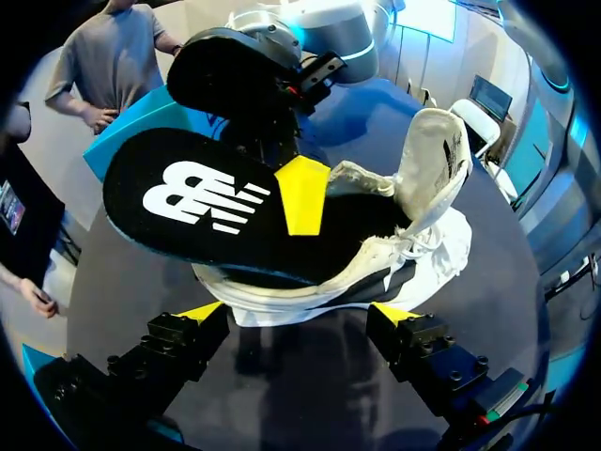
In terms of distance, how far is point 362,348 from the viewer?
16.2cm

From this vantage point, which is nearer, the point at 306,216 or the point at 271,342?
the point at 306,216

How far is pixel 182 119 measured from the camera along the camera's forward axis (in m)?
0.236

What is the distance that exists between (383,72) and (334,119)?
6.123ft

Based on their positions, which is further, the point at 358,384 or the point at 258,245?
the point at 358,384

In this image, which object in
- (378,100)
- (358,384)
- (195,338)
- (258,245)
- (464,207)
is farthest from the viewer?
(378,100)

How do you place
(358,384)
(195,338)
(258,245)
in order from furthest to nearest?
(358,384), (258,245), (195,338)

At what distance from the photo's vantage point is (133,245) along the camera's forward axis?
23.7 cm

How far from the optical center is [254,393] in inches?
5.52

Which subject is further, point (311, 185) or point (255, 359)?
point (255, 359)

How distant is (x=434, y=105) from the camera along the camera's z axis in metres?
1.219

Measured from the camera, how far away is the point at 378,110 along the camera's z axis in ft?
1.451

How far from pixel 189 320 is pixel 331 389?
15.5 centimetres

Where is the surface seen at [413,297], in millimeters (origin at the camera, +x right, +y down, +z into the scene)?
(108, 64, 157)

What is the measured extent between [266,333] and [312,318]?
4.8 cm

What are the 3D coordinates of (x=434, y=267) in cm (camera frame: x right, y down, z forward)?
(12.7, 3.5, 15.3)

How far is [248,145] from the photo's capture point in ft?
0.454

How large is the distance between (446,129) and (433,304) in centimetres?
18.6

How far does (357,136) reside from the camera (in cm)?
35.7

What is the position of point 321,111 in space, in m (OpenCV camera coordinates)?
(0.056, -0.295, 0.430)

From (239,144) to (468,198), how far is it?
0.376 meters

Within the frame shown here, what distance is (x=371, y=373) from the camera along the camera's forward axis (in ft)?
0.481

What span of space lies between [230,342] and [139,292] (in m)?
0.153
